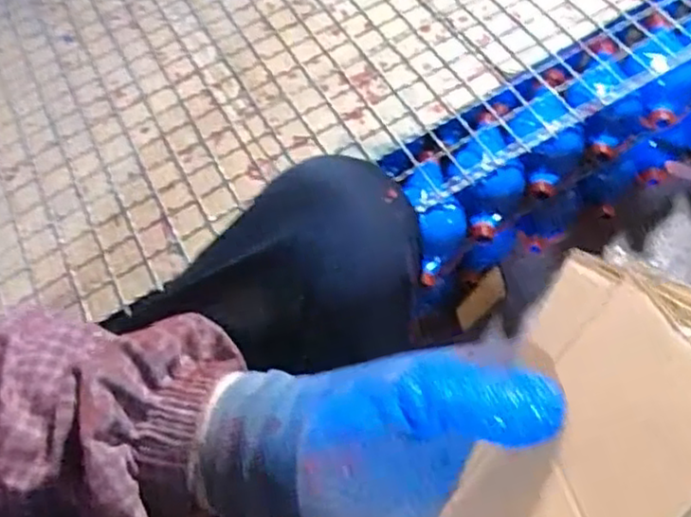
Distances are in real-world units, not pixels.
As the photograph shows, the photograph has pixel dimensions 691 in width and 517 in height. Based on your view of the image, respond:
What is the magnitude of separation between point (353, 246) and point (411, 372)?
0.132 meters

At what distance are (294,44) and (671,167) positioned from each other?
464 mm

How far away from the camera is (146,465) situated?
0.312 meters

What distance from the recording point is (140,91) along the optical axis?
0.826 m

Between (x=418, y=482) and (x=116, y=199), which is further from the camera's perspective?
(x=116, y=199)

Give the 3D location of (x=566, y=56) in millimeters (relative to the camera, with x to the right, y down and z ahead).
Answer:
(256, -234, 737)

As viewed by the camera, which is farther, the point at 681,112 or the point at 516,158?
the point at 681,112

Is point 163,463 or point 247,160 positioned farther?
point 247,160

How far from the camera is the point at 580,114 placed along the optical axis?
70.3 centimetres

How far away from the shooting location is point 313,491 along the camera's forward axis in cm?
28.8

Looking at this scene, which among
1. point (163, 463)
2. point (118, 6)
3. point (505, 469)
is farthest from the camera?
point (118, 6)

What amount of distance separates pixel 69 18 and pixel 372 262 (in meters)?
0.737

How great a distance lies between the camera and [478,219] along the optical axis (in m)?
0.695

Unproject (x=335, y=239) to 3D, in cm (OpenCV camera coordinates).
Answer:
(-0.5, -1.2, 39.1)

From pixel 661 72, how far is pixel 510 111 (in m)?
0.179

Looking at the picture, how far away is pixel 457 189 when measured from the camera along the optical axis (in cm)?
68.3

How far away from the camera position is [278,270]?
39.2 cm

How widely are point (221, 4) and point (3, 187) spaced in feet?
1.147

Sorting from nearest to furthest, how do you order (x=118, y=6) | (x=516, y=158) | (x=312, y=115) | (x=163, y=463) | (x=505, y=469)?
(x=505, y=469) < (x=163, y=463) < (x=516, y=158) < (x=312, y=115) < (x=118, y=6)

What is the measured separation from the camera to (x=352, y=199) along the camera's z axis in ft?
1.299

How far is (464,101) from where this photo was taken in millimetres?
734

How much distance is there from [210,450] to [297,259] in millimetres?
121

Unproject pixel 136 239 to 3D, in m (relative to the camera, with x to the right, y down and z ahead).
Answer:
(-0.212, -0.023, 0.720)
